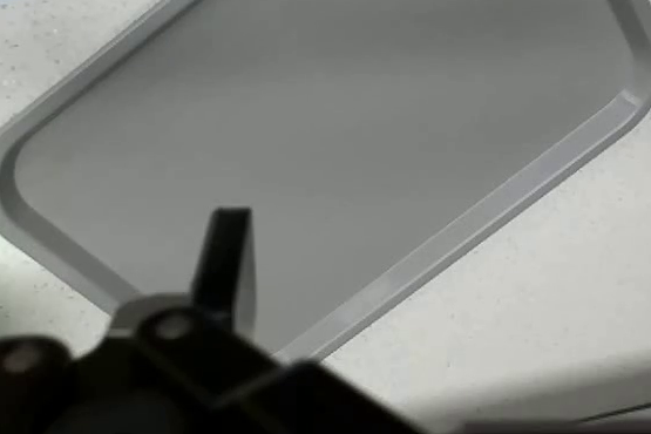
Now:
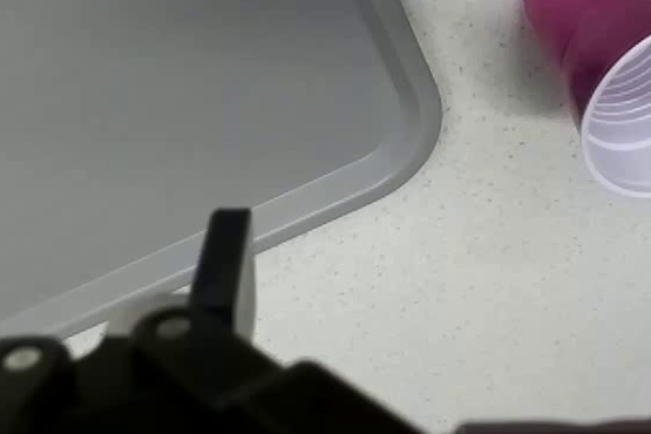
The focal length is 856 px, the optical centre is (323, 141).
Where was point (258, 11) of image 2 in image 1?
[536, 7]
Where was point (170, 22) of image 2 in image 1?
[478, 29]
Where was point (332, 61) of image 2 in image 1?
[585, 34]
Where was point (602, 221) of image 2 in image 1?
out of view
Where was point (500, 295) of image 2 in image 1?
out of view
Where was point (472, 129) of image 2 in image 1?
out of view
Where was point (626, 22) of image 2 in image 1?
out of view
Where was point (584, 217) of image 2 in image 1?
out of view
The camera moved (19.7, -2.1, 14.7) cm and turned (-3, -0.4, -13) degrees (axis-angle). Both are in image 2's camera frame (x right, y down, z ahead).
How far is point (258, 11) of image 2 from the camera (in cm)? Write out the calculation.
Same point in image 1: (536, 7)
Lens distortion: small
Corrected for the turn = (536, 7) rotated by (3, 0.4, 13) degrees = (574, 14)
Shift in x = 574 − 258 = 316 px
Pixels from centre = 574 − 323 = 251 px
Depth = (focal length × move right − pixels from centre × move ahead) ÷ shift = (856 × 19.7 − 251 × 14.7) ÷ 316 = (16863.2 − 3689.7) ÷ 316 = 13173.5 ÷ 316 = 41.7 cm
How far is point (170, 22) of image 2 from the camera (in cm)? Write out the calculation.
Same point in image 1: (478, 29)
Lens distortion: small
Corrected for the turn = (478, 29) rotated by (3, 0.4, 13) degrees = (512, 22)
Shift in x = 512 − 170 = 342 px
Pixels from centre = 512 − 323 = 189 px
Depth = (focal length × move right − pixels from centre × move ahead) ÷ shift = (856 × 19.7 − 189 × 14.7) ÷ 342 = (16863.2 − 2778.3) ÷ 342 = 14084.9 ÷ 342 = 41.2 cm
